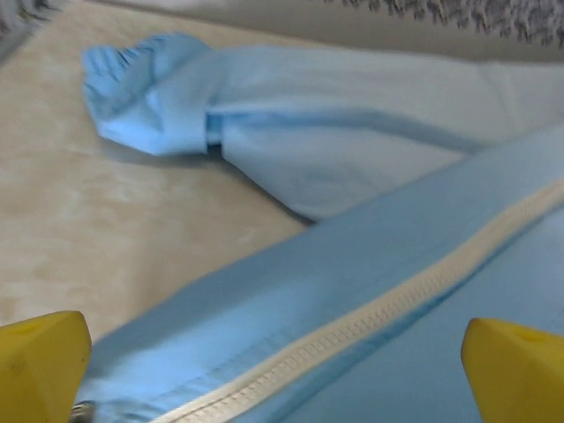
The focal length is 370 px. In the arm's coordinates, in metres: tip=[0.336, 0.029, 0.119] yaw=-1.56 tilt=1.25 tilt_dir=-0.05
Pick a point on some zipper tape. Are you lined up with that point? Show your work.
Zipper tape: at (225, 403)
Where the gripper would land if it went straight down: (251, 392)
Gap right in the picture ≈ -0.008 m
Gap up in the picture ≈ -0.002 m
Picture right, in the arm's axes = (cos(yaw), sin(yaw)) = (cos(-1.56), sin(-1.56)) = (0.011, -1.000)
Picture up, in the arm's axes = (-sin(yaw), cos(yaw)) = (1.000, 0.011)
Move = gap right · picture right + gap up · picture up = -0.008 · (0.011, -1.000) + (-0.002) · (1.000, 0.011) = (-0.002, 0.008) m
Target = tip + move = (0.336, 0.029) + (-0.002, 0.008) = (0.334, 0.037) m
Distance to move = √((-0.002)² + 0.008²) = 0.008 m
Lined up (within 0.02 m)? 0.008 < 0.02, so yes
